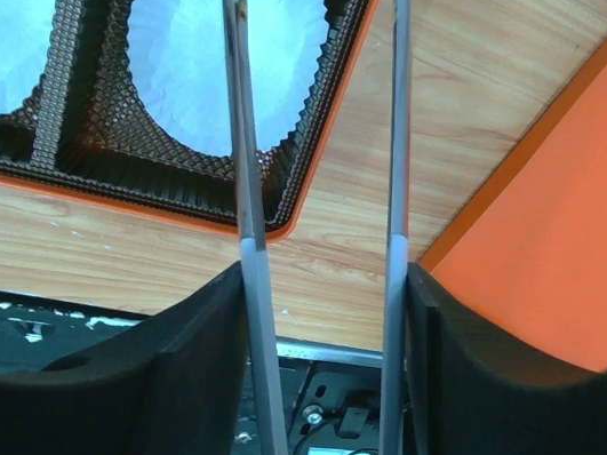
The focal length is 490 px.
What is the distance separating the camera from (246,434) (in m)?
0.348

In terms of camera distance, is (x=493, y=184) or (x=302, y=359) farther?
(x=302, y=359)

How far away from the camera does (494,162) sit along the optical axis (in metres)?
0.291

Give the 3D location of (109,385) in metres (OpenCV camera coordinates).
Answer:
(-0.025, 0.021, 0.067)

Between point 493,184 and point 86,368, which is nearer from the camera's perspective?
point 86,368

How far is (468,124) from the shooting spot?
27.8 cm

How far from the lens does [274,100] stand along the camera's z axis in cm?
23.5

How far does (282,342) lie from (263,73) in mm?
176

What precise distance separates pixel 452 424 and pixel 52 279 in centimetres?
25.5

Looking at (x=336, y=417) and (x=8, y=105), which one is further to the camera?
(x=336, y=417)

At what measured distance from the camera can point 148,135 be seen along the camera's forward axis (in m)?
0.247

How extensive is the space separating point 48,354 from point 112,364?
10.30 inches

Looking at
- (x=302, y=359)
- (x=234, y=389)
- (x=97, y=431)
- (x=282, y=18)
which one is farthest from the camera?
(x=302, y=359)

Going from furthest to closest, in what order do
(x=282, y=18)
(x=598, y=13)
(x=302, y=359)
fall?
(x=302, y=359) > (x=598, y=13) > (x=282, y=18)

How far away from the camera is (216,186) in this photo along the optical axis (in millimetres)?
253

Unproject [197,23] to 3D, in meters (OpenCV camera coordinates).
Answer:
(-0.047, -0.092, 0.223)

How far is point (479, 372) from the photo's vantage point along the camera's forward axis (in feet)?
0.234

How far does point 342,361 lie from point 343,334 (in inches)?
0.94

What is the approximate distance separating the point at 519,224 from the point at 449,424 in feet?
0.823

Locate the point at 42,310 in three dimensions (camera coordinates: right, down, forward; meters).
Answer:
(-0.146, 0.046, 0.292)

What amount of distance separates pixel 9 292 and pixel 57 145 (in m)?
0.118

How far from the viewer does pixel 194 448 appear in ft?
0.336

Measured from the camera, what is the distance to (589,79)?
26.4 centimetres
